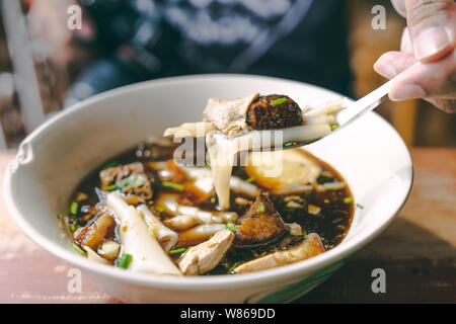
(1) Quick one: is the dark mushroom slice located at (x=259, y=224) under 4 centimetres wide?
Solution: yes
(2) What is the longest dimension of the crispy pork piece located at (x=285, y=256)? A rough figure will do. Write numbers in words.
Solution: four centimetres
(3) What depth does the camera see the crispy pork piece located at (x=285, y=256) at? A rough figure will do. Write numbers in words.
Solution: twenty-four centimetres
